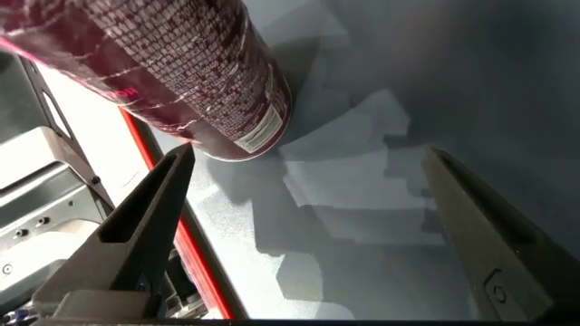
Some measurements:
Query: which is deeper the surface at (24,41) or the surface at (342,27)
Result: the surface at (342,27)
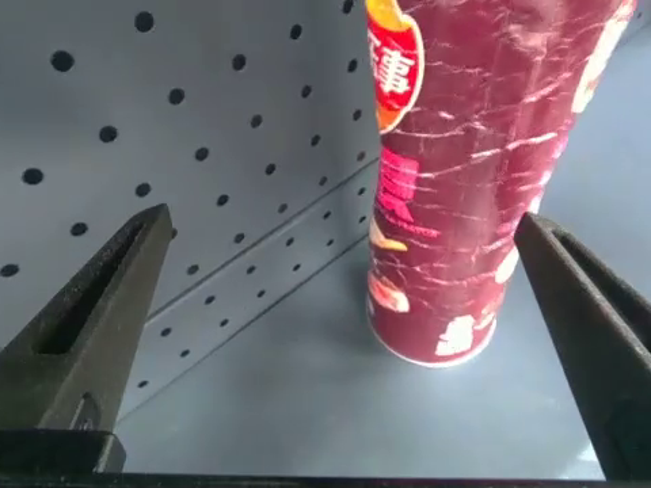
Query: which is deeper the surface at (313,23) or the surface at (304,282)
Result: the surface at (304,282)
